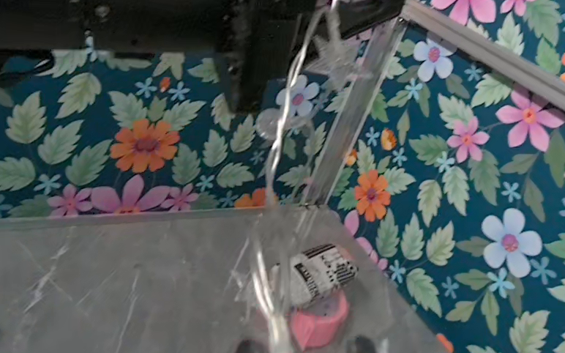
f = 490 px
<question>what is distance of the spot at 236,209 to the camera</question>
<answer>~34.3 in</answer>
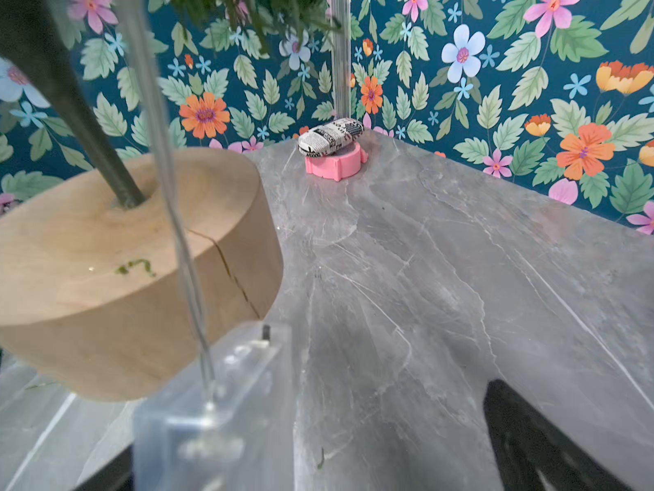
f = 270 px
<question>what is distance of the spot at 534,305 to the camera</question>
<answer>~11.6 in</answer>
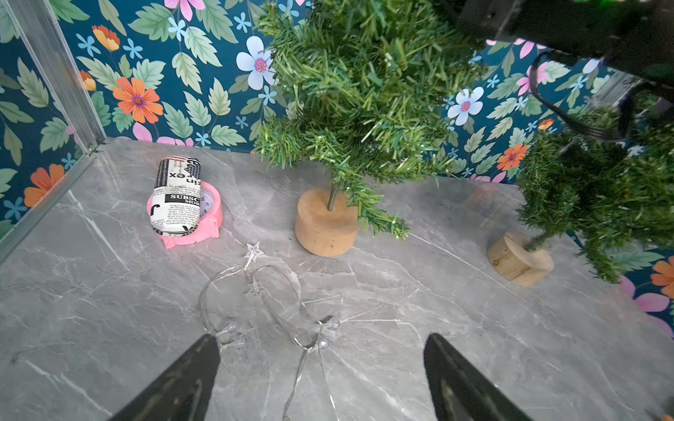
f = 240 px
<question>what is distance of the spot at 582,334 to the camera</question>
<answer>~16.6 in</answer>
